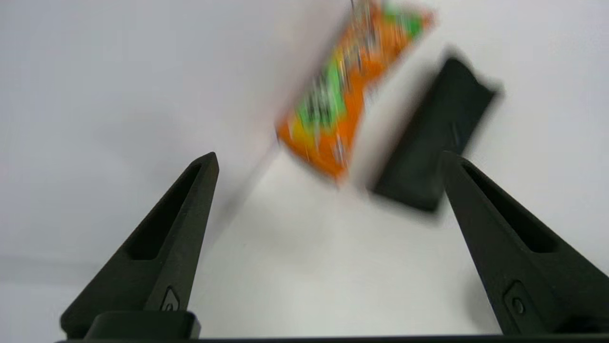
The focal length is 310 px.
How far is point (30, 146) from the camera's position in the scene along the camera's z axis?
0.27 metres

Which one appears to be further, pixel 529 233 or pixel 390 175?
pixel 390 175

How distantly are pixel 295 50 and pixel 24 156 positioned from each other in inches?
11.73

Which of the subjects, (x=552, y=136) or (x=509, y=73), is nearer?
(x=552, y=136)

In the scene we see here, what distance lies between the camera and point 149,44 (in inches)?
11.97

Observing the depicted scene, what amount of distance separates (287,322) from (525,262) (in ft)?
0.94

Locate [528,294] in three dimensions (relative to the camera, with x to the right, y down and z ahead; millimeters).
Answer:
(54, 29, 75)

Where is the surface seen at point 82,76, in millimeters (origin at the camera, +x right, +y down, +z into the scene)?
(-210, -92, 281)

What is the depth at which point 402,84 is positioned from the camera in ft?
1.22

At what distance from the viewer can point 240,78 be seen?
353mm

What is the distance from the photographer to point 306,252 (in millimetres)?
337

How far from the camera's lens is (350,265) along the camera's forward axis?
12.50 inches

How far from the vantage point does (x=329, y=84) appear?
1.085 feet

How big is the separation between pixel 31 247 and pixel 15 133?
0.10 meters

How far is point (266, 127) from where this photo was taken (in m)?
0.39

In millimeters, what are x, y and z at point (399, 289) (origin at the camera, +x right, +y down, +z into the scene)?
(87, 110, 295)

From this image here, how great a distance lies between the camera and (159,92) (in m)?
0.31

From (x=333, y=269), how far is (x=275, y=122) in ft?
0.64

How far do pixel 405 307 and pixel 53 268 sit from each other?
0.33 m

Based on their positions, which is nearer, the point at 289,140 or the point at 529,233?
the point at 529,233

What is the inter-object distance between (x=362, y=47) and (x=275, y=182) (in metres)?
0.18

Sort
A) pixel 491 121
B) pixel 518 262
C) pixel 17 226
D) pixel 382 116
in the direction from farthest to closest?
pixel 382 116 > pixel 491 121 > pixel 17 226 > pixel 518 262

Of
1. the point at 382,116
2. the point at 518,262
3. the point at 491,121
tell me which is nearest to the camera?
the point at 518,262
